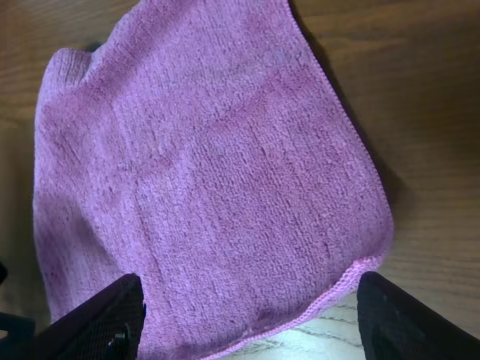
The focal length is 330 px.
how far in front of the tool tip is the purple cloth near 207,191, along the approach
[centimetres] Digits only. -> 13.3
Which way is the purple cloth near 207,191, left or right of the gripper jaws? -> left
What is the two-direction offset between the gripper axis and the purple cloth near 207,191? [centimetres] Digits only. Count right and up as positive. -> (-2.8, -3.2)
